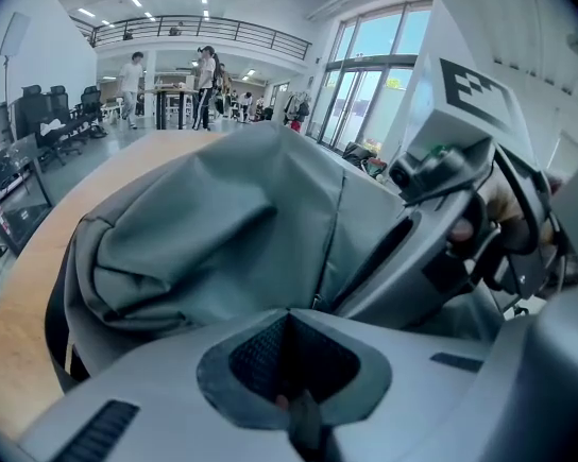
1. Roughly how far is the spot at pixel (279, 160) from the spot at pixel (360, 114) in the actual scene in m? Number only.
4.64
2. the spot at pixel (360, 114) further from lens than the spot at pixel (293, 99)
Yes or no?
No
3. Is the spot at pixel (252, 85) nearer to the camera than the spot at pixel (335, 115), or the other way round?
spot at pixel (335, 115)
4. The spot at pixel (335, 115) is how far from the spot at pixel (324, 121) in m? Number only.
0.42
